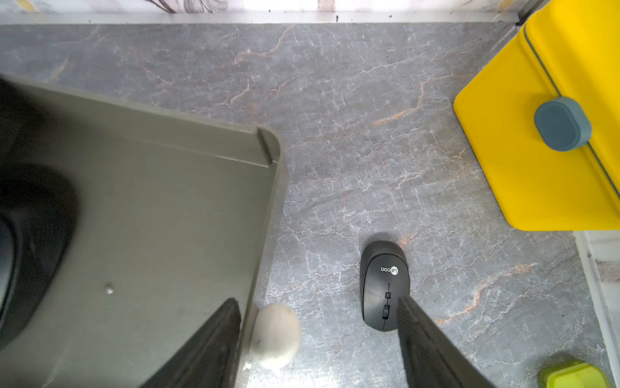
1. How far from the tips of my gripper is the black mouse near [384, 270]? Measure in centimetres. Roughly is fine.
19 cm in a straight line.
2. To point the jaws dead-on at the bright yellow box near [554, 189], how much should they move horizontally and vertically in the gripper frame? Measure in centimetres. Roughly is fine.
Move the gripper 27 cm to the right and 2 cm down.
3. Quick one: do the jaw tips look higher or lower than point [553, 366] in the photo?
In the photo, the jaw tips appear higher than point [553, 366].
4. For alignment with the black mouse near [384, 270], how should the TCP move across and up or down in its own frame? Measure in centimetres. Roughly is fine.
To center the black mouse near [384, 270] on the tool axis, the gripper moves 8 cm to the right and 11 cm down.
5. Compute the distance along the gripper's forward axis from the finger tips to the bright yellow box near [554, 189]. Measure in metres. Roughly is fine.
It's 0.16 m.
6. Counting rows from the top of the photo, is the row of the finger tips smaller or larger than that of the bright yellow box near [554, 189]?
The row number is larger for the finger tips.
